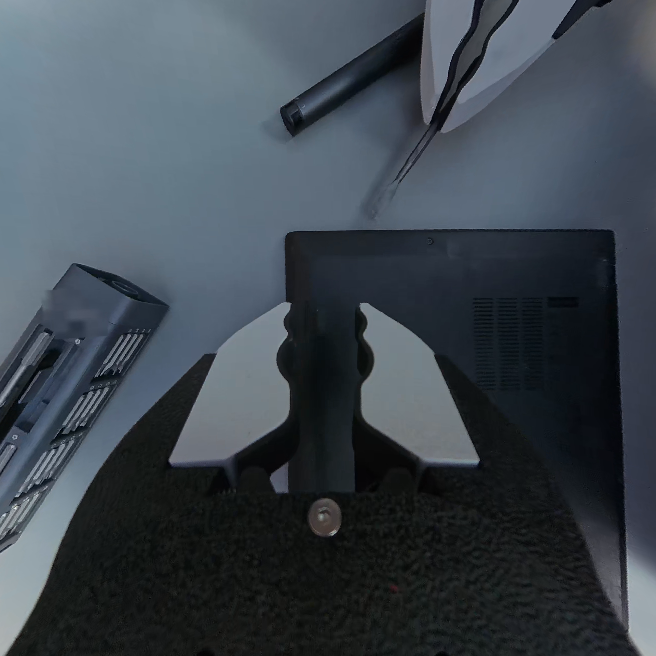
The open grey bit case at <64, 390> sits 5in from the camera.
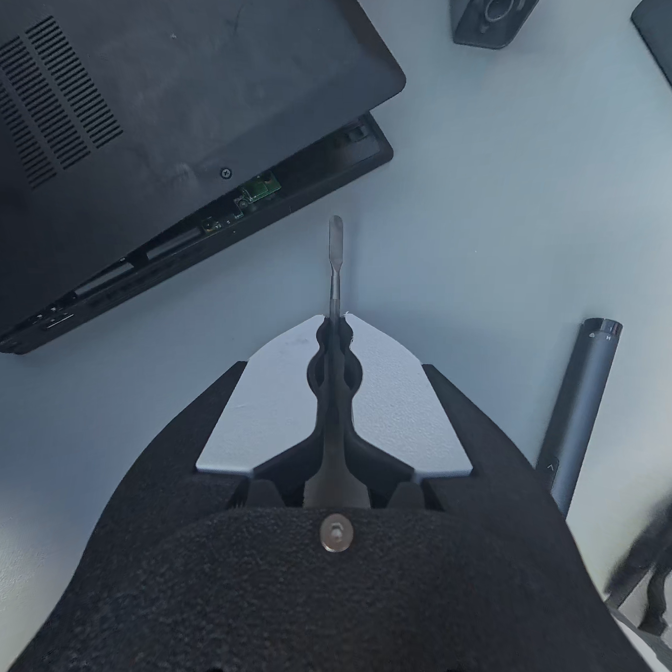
The spot at pixel <319, 106> sits 5in from the camera.
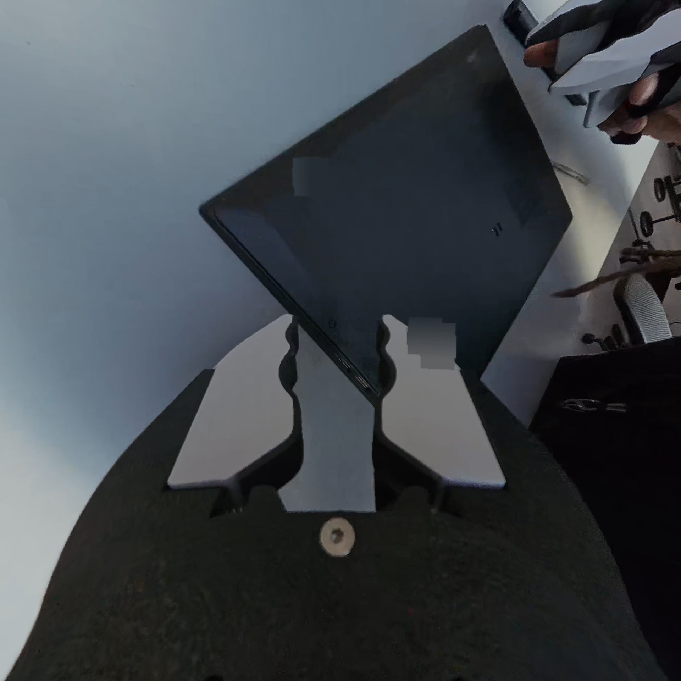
The white table at <110, 184> sits 5in from the camera.
